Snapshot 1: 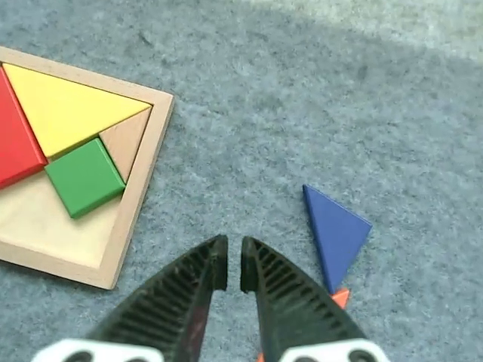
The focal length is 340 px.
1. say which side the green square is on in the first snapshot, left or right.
Left
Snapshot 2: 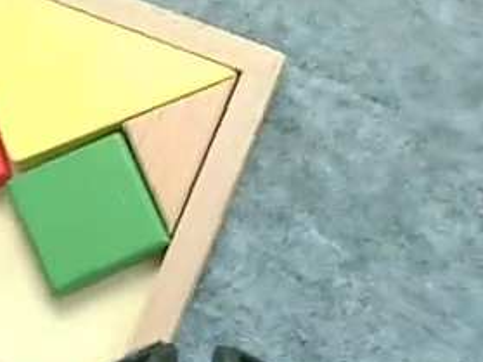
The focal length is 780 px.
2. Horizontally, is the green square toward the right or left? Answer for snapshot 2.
Left
